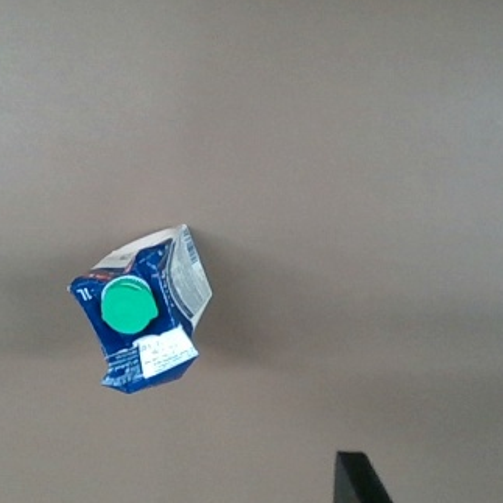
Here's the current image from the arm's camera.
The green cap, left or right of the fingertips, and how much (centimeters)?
3.1 centimeters to the left
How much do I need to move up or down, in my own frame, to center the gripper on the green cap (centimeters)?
0.7 centimeters up
